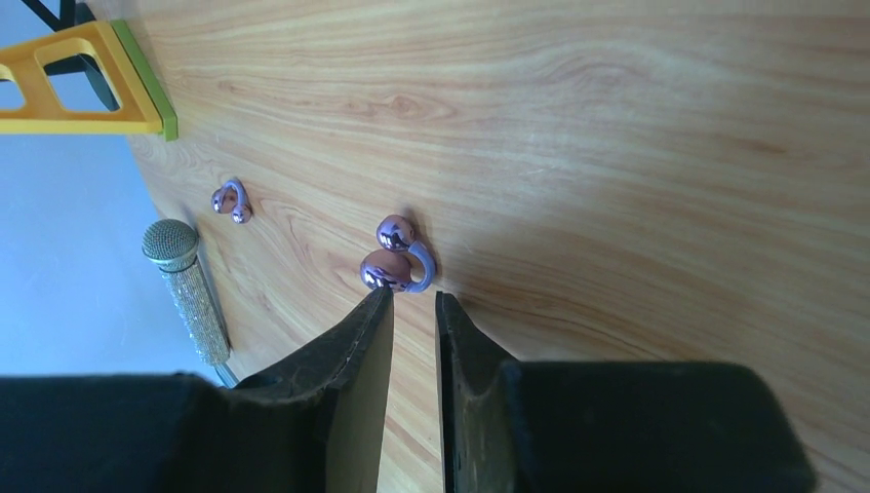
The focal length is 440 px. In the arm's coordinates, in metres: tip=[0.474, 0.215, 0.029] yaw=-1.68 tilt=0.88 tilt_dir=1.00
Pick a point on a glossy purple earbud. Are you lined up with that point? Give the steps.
Glossy purple earbud: pixel (231, 195)
Where the gripper would land if it went straight down: (427, 289)
Offset right in the image ≈ -0.189 m
Offset up in the image ≈ -0.024 m (measured in the arm's xy plane; from this camera angle, the point appears above the landing spot)
Image right, in the arm's axes = (cos(yaw), sin(yaw)) = (cos(-1.68), sin(-1.68)) = (-0.109, -0.994)
Image up, in the arm's axes = (-sin(yaw), cos(yaw)) = (0.994, -0.109)
Move = offset right × image right + offset up × image up = -0.189 × (-0.109, -0.994) + (-0.024) × (0.994, -0.109) = (-0.003, 0.190) m
New position = tip + move = (0.474, 0.215) + (-0.003, 0.190) = (0.471, 0.405) m
Distance to move = √((-0.003)² + 0.190²) = 0.190 m
Lined up (within 0.02 m)? 0.190 ≥ 0.02, so no
